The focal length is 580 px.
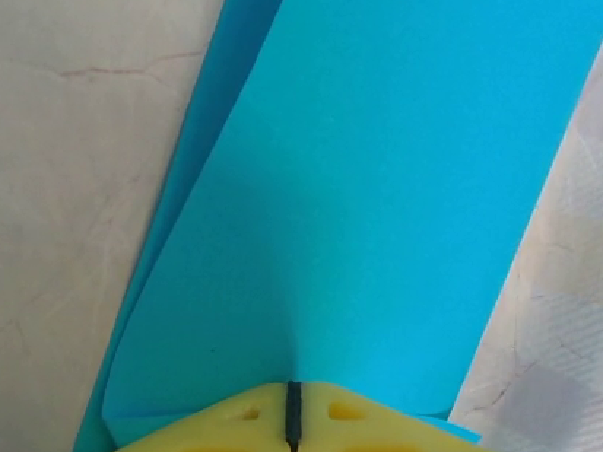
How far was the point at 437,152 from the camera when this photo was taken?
105 millimetres

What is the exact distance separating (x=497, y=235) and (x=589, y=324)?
13.2 centimetres

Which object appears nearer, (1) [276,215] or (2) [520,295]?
(1) [276,215]

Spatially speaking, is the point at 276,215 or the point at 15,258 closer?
the point at 15,258

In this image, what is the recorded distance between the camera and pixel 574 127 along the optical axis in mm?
162

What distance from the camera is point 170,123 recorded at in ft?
0.212

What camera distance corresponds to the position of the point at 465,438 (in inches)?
6.41

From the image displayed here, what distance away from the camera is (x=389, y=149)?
9.4cm

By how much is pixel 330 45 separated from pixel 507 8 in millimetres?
50

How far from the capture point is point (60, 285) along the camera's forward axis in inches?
2.38

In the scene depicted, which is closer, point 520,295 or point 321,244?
point 321,244

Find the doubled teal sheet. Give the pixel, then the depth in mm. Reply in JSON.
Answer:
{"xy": [384, 139], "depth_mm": 92}

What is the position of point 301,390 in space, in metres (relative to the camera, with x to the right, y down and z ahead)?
(0.000, 0.024, 0.086)

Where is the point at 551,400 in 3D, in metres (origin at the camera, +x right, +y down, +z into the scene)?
(0.096, 0.067, 0.225)

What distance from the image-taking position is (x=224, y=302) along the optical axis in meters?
0.077

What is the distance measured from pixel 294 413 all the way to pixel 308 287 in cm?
1.9

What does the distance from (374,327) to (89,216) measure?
6.1cm

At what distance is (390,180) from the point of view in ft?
0.317
